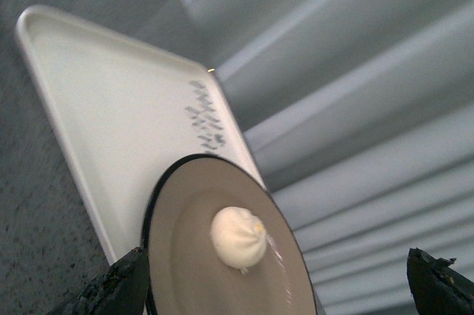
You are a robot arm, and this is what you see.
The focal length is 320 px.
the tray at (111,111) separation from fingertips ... 25 centimetres
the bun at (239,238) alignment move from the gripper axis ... 1 centimetre to the left, then 11 centimetres down
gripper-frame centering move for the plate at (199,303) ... 4 centimetres to the left, then 13 centimetres down
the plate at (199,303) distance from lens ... 24 centimetres
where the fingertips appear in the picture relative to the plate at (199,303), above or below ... above
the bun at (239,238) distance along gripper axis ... 14 centimetres
